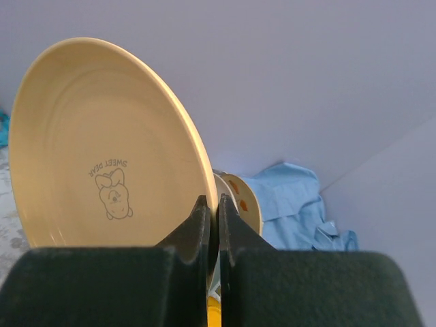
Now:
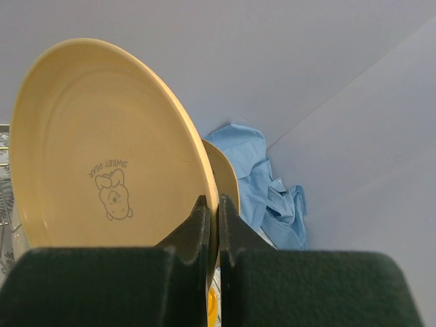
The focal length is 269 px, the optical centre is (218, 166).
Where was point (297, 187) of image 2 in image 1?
[350, 232]
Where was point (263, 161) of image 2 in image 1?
[315, 201]
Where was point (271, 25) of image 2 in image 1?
[320, 77]
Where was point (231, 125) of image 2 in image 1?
[284, 163]
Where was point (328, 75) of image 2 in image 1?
[387, 121]
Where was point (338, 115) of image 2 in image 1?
[400, 162]
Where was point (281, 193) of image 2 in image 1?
[332, 237]
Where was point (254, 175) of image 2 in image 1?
[303, 214]
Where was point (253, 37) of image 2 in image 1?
[302, 87]
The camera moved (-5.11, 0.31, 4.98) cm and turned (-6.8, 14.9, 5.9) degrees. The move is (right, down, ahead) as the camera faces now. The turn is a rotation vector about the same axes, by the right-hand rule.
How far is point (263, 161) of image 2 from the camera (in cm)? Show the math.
Same point in image 1: (315, 201)
Lens distortion: small
Corrected for the turn = (315, 201) rotated by (6.8, -14.9, -5.9) degrees = (242, 162)
Shift in x = 242 - 263 = -21 px
Pixels from centre = 242 - 218 = 24 px
Depth = (focal length * move right - pixels from centre * move ahead) / shift = (269 * (-5.11) - 24 * 4.98) / (-21) = (-1374.59 - 119.52) / (-21) = -1494.11 / (-21) = 71.1 cm
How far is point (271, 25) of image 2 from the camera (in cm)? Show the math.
Same point in image 1: (320, 77)
Lens distortion: small
Corrected for the turn = (320, 77) rotated by (6.8, -14.9, -5.9) degrees = (238, 40)
Shift in x = 238 - 271 = -33 px
Pixels from centre = 238 - 218 = 20 px
Depth = (focal length * move right - pixels from centre * move ahead) / shift = (269 * (-5.11) - 20 * 4.98) / (-33) = (-1374.59 - 99.6) / (-33) = -1474.19 / (-33) = 44.7 cm
